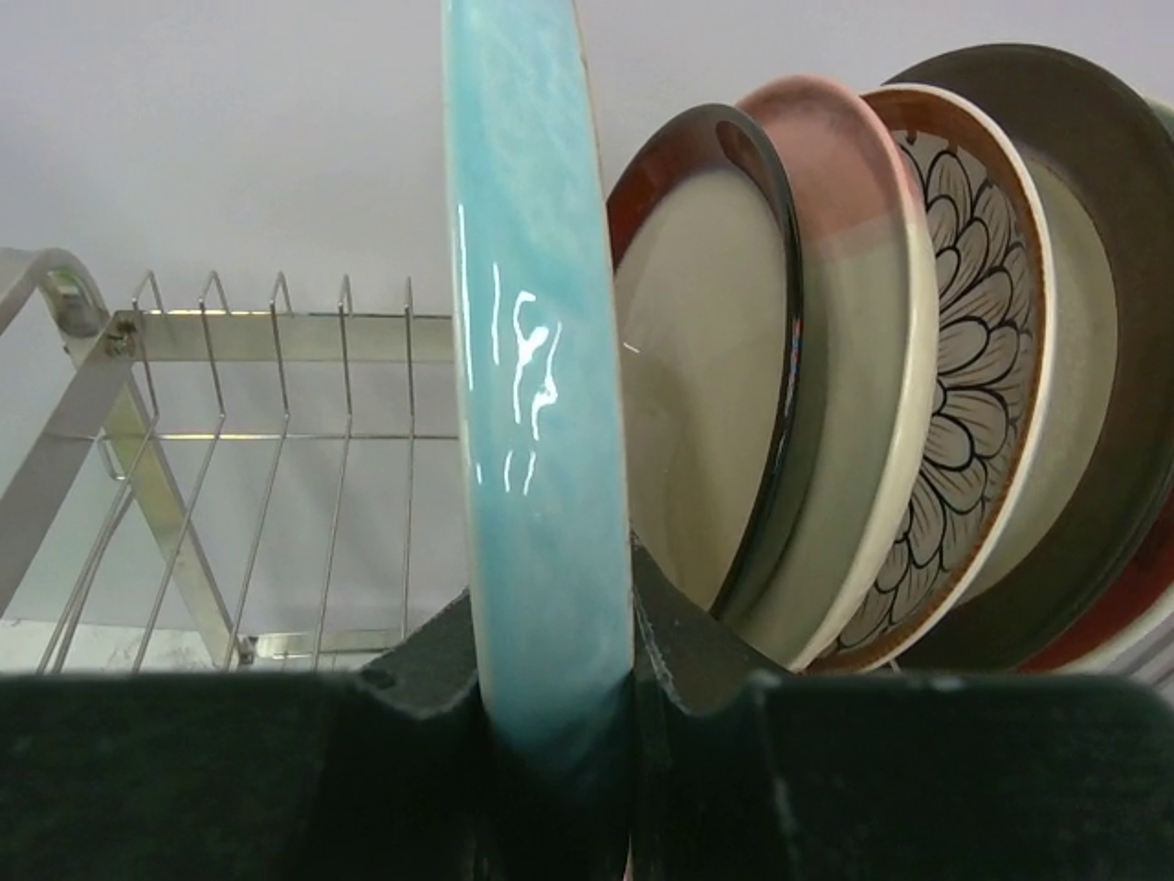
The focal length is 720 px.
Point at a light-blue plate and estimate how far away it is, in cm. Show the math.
Location: (532, 257)
Endpoints: (459, 389), (617, 379)
Span in the image = √((617 − 459)² + (389 − 379)²) = 158 px
True span ≈ 1.6 cm
Depth = focal length × true span ÷ span in the image = 720 × 1.6 ÷ 158 = 7.3 cm
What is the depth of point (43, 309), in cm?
39.0
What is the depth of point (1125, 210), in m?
0.18
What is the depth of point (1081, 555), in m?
0.18
